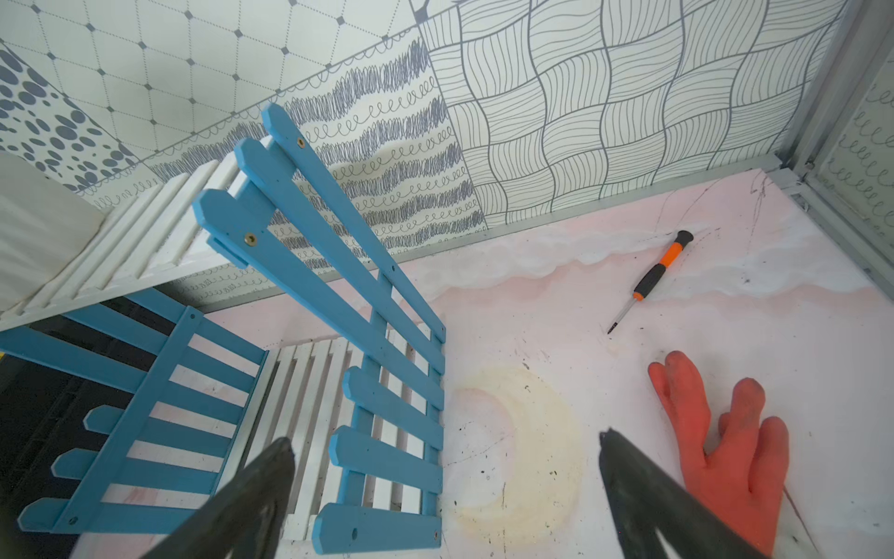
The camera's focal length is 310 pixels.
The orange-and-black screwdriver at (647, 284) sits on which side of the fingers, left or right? right
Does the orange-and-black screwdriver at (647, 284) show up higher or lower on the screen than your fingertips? higher
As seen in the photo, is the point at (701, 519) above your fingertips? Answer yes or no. no
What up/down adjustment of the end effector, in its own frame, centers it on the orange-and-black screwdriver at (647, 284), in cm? down: 7.1 centimetres
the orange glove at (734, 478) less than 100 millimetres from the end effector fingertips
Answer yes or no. no
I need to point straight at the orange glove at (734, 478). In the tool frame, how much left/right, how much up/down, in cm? right: 20.4 centimetres and down: 13.1 centimetres
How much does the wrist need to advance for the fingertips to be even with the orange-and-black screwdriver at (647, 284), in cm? 23.6 centimetres
